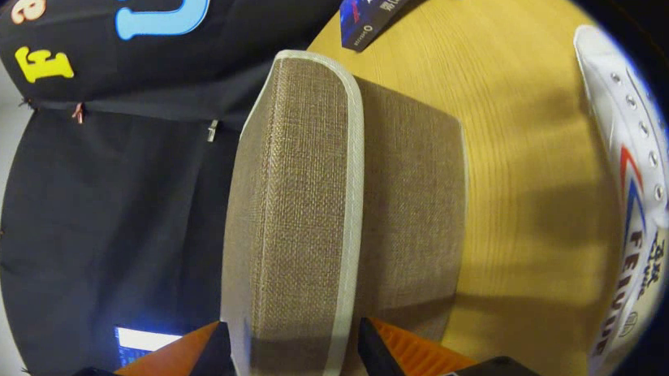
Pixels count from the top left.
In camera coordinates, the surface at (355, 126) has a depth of 0.157 metres.
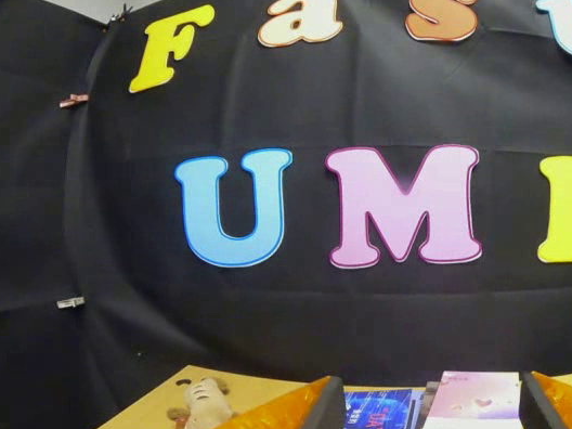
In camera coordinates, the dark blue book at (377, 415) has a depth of 0.529 metres.
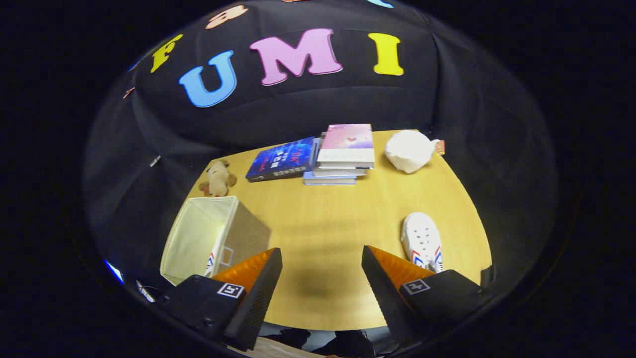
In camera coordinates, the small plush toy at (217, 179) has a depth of 0.581 metres.
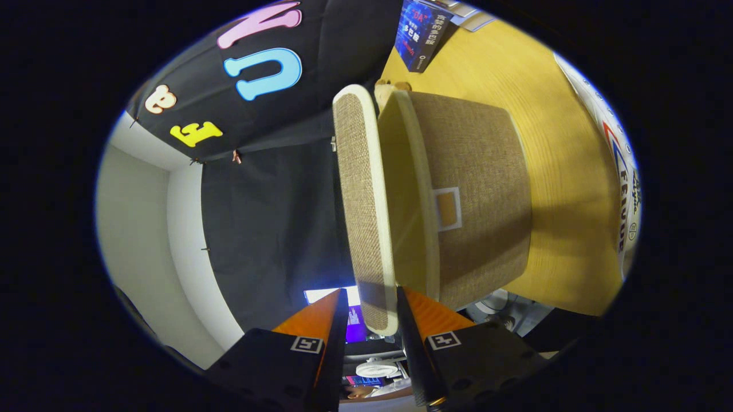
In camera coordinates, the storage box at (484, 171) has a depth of 0.172 metres.
